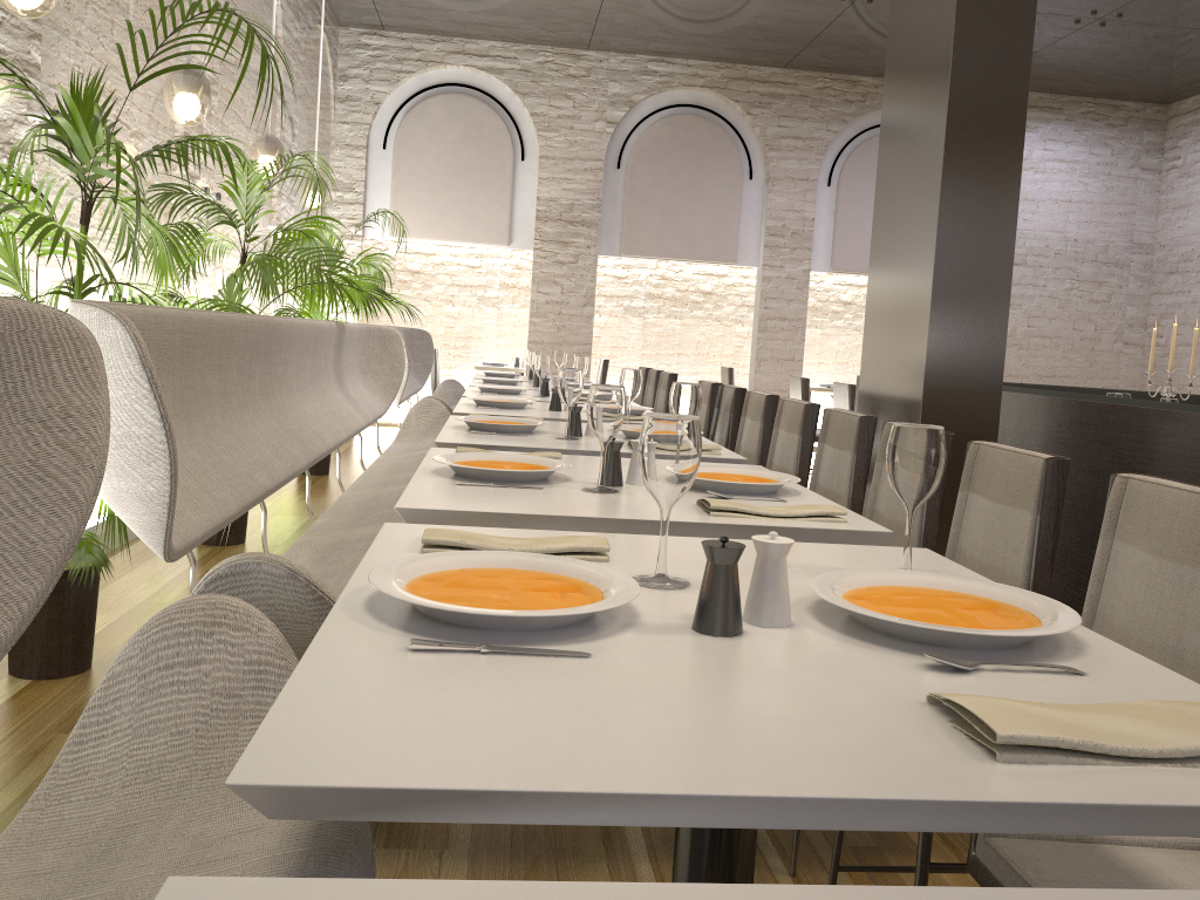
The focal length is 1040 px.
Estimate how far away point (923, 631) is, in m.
1.272
